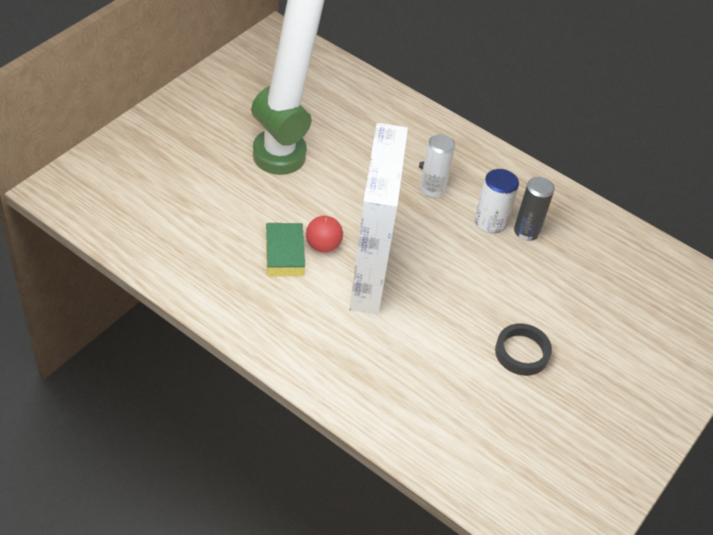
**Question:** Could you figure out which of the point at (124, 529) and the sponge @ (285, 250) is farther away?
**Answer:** the point at (124, 529)

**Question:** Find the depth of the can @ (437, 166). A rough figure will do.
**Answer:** 207 cm

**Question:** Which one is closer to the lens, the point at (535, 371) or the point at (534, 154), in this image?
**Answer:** the point at (535, 371)

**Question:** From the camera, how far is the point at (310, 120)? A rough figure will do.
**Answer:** 209 cm

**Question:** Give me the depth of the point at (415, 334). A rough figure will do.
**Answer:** 192 cm

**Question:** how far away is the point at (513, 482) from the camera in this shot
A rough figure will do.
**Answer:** 175 cm

